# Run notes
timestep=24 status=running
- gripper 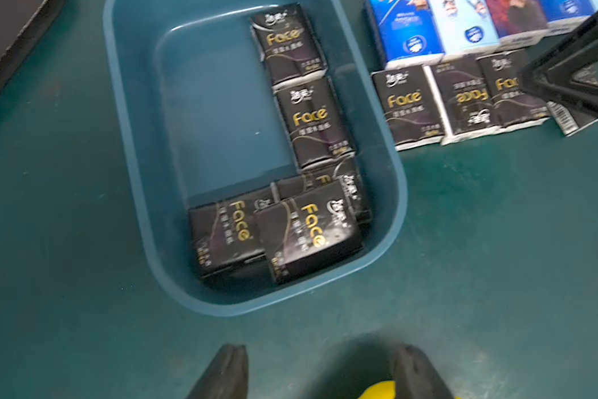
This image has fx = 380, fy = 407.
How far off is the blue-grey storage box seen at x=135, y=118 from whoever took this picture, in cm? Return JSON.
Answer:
{"result_cm": 25.1}
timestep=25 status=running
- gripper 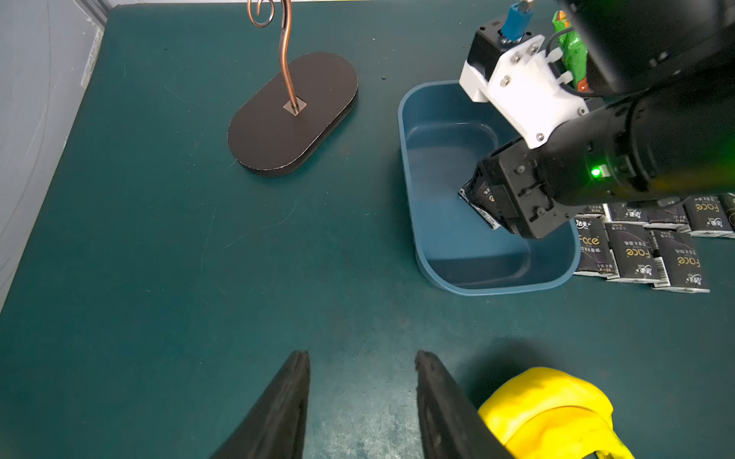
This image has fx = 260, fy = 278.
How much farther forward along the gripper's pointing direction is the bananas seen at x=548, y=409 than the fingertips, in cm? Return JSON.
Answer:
{"result_cm": 6.4}
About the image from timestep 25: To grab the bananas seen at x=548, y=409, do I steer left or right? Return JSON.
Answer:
{"result": "right"}
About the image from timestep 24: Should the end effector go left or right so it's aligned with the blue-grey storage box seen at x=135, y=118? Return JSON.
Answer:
{"result": "left"}
